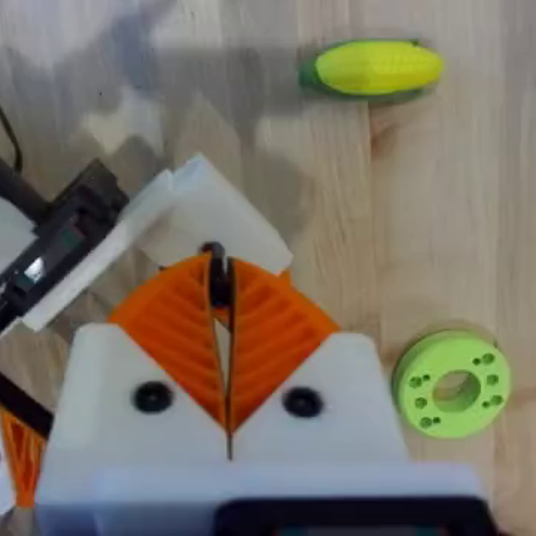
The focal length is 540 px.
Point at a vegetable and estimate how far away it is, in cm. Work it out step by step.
Position in the image: (377, 67)
Edge pixels: (300, 70), (442, 70)
Apparent size = 442 − 300 = 142 px
True size ≈ 9.1 cm
Distance = focal length × true size / apparent size = 540 × 9.1 / 142 = 34.6 cm
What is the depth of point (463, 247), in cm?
40.5
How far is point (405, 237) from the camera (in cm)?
39.9
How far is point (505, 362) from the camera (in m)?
0.41
